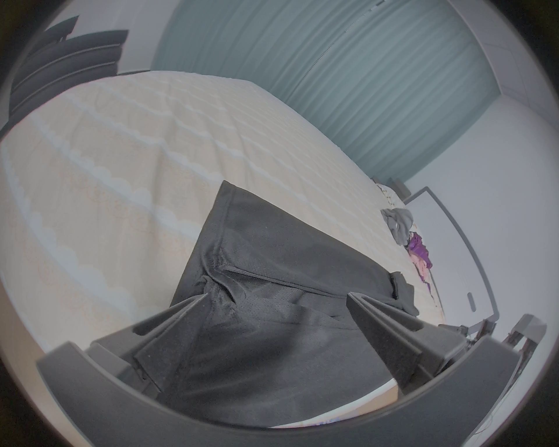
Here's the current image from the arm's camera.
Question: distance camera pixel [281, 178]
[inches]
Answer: around 10.3 in

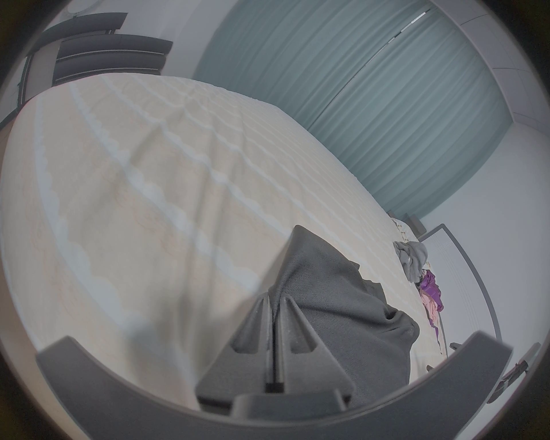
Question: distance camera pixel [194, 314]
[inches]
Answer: around 3.0 in

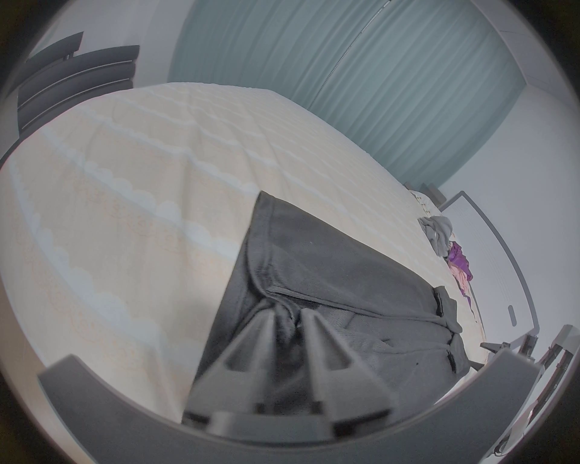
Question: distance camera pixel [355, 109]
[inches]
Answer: around 44.0 in

